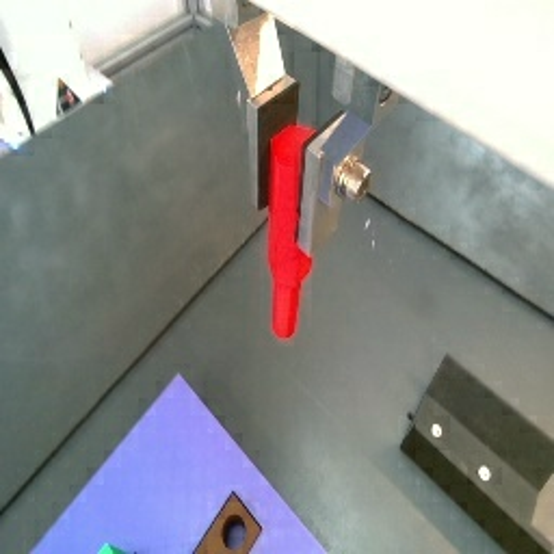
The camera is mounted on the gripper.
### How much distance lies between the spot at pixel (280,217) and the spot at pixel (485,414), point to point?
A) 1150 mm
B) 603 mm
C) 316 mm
C)

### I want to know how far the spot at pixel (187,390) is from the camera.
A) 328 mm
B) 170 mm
A)

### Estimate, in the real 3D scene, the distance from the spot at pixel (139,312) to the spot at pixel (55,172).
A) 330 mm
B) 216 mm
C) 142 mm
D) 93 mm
C)

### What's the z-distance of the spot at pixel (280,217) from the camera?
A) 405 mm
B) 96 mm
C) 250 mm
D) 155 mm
D)

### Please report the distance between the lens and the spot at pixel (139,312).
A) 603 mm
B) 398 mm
B)

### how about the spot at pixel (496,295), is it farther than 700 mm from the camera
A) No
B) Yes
A)

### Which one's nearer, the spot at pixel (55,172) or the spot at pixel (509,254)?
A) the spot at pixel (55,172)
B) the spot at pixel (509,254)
A)

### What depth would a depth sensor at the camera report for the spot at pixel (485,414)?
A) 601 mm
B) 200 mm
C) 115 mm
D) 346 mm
D)

